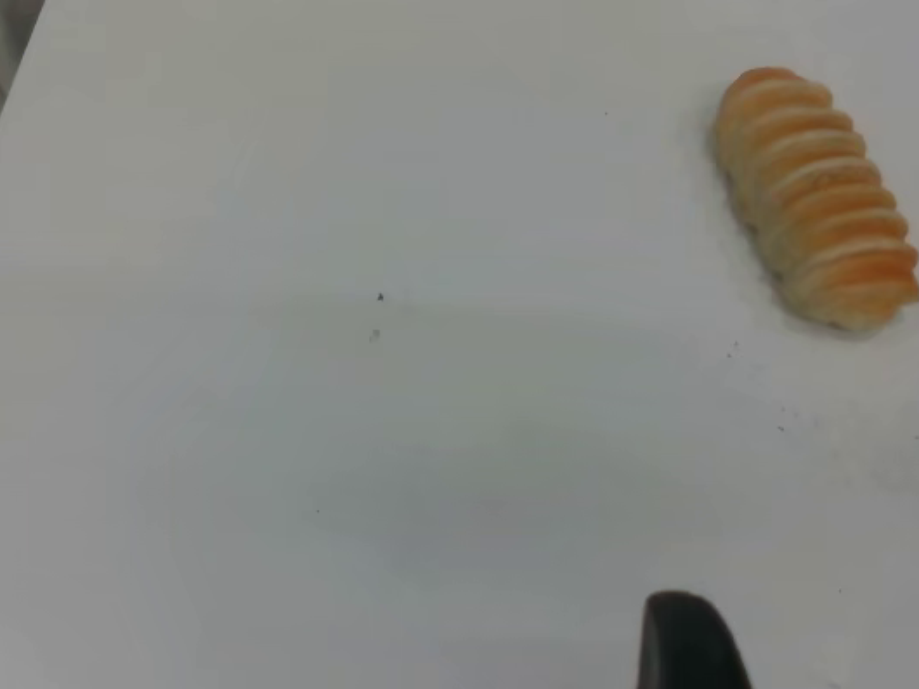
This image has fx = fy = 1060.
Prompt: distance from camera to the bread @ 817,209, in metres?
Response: 0.487 m

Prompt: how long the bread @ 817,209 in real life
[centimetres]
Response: 14.4 cm

